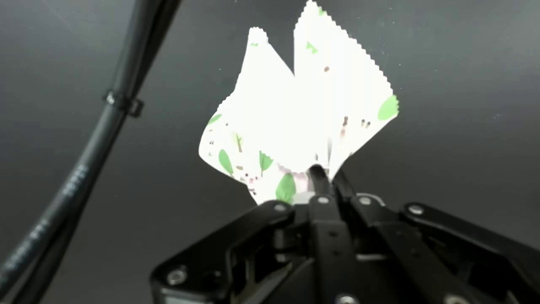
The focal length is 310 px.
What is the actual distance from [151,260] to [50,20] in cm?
38.6

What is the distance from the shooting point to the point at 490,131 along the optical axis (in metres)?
0.431

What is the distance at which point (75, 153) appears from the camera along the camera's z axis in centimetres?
47.2

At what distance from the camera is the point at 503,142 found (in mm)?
432

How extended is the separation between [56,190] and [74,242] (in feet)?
0.286

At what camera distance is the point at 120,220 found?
0.484 meters

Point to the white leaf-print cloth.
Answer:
(279, 109)

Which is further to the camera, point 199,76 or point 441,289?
point 199,76

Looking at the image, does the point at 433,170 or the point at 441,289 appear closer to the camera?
the point at 441,289

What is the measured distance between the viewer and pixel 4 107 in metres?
0.469

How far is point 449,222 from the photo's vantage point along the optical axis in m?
0.113

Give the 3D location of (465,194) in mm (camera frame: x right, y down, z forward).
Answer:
(279, 58, 446)

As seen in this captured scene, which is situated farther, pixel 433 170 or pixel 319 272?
pixel 433 170

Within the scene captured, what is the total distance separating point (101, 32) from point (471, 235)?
50.2 centimetres

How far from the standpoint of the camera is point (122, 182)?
0.474 m

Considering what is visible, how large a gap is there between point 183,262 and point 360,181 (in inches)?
15.50

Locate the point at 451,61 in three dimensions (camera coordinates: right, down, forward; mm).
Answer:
(244, -124, 421)

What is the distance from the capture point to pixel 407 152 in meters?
0.442
